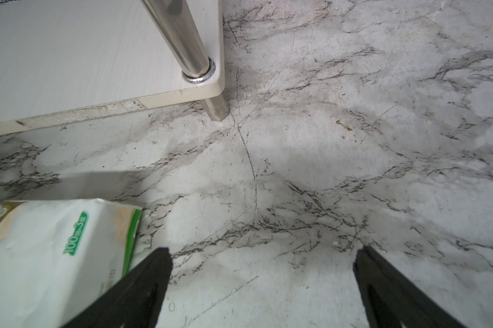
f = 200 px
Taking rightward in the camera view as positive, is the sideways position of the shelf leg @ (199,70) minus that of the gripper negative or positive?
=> negative
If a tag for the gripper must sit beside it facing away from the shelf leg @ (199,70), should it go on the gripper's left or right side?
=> right
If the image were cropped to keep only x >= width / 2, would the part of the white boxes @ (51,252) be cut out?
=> yes
